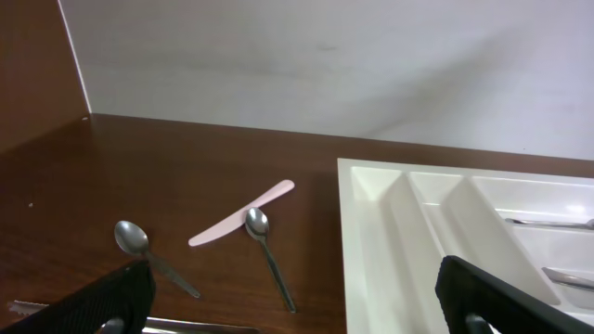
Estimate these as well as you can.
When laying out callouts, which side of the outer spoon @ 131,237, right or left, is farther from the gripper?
left
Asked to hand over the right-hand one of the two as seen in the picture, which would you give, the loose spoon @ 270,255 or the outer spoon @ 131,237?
the loose spoon
